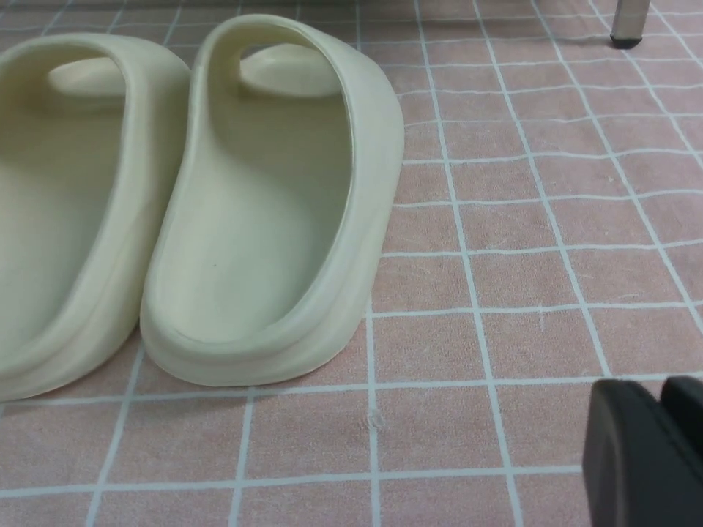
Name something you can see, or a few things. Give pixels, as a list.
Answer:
- rack leg (629, 21)

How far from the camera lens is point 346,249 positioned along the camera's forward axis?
0.28 meters

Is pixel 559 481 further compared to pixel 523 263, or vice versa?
pixel 523 263

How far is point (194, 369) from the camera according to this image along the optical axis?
10.41 inches

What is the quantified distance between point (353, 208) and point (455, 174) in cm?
10.6

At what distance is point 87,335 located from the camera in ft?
0.89

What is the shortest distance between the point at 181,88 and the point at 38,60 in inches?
2.68

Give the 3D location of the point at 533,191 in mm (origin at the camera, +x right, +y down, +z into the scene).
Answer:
(101, -40, 364)

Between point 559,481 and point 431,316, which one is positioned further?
point 431,316

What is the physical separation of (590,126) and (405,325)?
205 millimetres

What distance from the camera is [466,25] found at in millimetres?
530

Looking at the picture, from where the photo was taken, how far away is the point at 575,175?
14.74 inches

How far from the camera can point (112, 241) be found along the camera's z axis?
0.940 feet

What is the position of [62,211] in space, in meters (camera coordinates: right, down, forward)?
(-0.144, -0.026, 0.341)

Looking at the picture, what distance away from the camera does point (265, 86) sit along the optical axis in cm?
42.1

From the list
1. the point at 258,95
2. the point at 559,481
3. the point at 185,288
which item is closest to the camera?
the point at 559,481

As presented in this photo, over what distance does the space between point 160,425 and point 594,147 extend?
28.9cm

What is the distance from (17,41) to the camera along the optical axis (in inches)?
20.89
